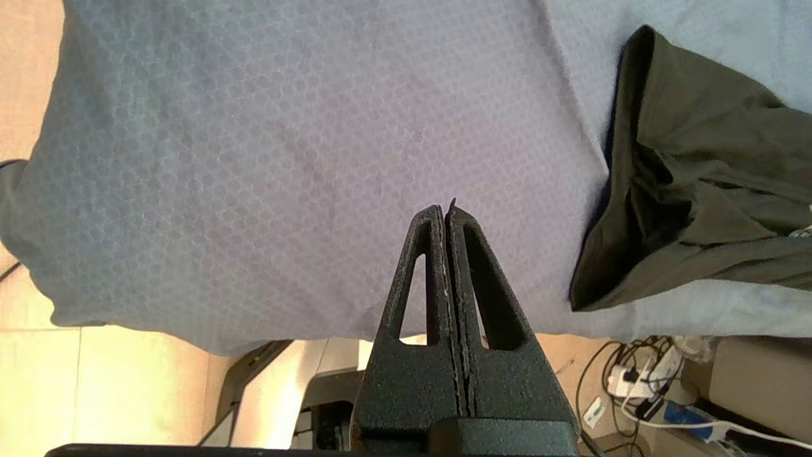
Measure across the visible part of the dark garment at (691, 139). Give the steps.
Physical span: about 19.8 cm
Endpoints: (691, 52), (691, 280)
Span in the image = 280 - 52 = 228 px
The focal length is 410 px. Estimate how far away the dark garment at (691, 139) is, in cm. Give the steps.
Distance from the camera = focal length * physical span / span in the image = 410 * 19.8 / 228 = 35.6 cm
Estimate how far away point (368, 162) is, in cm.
25.1
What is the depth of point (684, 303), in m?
0.438
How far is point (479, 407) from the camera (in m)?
0.071
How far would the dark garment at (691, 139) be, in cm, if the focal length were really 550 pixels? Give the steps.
Distance from the camera = focal length * physical span / span in the image = 550 * 19.8 / 228 = 47.8 cm
